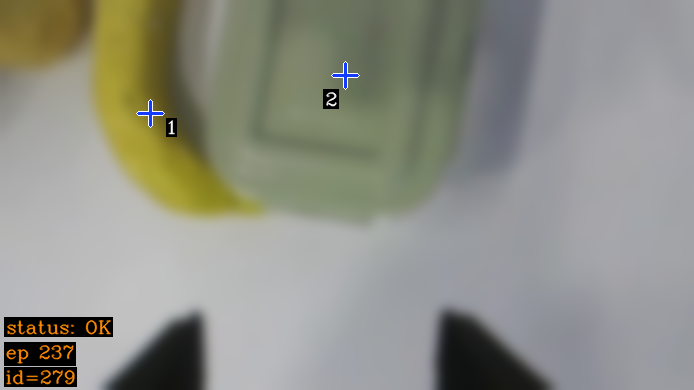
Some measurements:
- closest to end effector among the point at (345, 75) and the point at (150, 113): point at (345, 75)
